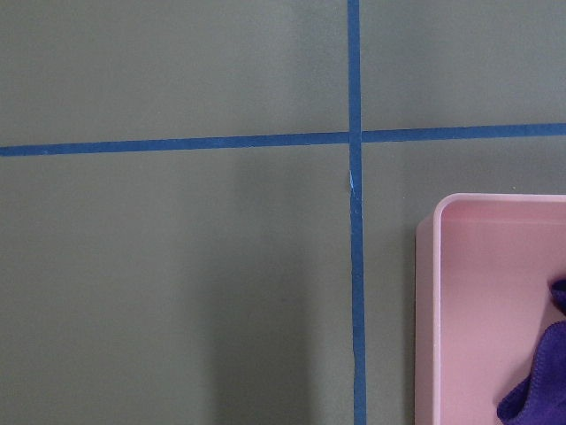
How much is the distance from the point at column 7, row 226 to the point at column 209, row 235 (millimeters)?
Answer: About 200 mm
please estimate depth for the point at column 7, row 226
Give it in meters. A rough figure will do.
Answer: About 0.39 m
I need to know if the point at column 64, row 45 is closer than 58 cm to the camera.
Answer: Yes
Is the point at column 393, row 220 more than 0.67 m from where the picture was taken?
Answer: No
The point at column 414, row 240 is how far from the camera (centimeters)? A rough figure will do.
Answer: About 34 cm
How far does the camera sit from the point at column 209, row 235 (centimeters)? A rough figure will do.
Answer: About 37 cm
